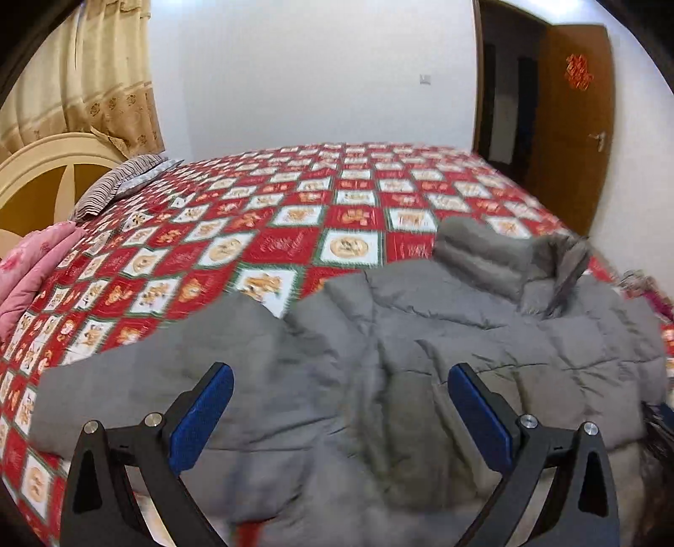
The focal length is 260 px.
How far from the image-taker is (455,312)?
22.3 centimetres

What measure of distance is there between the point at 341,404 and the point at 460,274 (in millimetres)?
188

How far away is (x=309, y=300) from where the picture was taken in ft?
0.796

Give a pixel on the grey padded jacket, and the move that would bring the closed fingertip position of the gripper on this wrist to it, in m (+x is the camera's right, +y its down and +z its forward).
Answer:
[379,400], offset (0.027, 0.041, 0.035)

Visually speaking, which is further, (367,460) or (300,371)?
(300,371)

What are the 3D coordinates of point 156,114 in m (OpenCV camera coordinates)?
(-1.283, -1.227, 1.148)

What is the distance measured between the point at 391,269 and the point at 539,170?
8.579 ft

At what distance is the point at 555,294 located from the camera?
215mm

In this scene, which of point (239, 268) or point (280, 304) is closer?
point (280, 304)

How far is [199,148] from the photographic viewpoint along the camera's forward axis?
1.761 meters

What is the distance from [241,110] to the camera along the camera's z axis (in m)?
1.577

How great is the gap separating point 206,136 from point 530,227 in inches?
90.87

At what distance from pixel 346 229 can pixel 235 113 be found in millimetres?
1978

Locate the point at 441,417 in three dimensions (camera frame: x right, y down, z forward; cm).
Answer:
(6.8, 8.6, 15.1)

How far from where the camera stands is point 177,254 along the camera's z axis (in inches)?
14.74

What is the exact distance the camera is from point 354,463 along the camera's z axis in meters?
0.132

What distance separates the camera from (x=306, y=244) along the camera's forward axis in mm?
348

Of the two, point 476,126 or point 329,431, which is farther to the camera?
point 476,126
